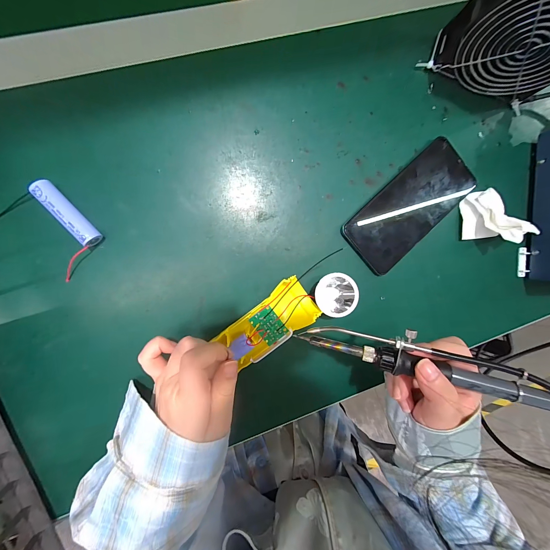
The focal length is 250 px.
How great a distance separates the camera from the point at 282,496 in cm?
26.3

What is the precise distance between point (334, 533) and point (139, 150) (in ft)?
1.290

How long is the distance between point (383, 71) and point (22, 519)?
579 millimetres

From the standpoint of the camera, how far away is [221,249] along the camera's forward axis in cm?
26.8

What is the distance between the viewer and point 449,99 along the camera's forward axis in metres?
0.295

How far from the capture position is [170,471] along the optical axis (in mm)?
194

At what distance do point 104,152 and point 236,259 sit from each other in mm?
161

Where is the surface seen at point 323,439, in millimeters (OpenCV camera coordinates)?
(71, 243, 377)

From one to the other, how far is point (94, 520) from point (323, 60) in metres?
0.467

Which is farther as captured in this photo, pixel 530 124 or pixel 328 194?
pixel 530 124

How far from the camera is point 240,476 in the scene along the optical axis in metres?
0.327

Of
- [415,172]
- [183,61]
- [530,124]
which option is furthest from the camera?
[530,124]

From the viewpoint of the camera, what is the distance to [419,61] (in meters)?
0.288

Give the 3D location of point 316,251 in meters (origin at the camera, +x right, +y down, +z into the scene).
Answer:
(0.047, -0.026, 0.283)

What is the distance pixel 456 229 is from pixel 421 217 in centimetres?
5.6

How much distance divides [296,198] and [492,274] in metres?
0.272

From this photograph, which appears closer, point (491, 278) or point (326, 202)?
point (326, 202)

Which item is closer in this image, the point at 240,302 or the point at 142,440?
the point at 142,440

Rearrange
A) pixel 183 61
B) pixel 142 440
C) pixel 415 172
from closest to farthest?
1. pixel 142 440
2. pixel 183 61
3. pixel 415 172

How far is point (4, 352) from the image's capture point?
242 mm

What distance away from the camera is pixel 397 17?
0.923 ft

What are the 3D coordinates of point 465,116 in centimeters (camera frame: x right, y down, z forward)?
(22.4, -18.7, 29.9)

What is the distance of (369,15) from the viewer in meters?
0.277
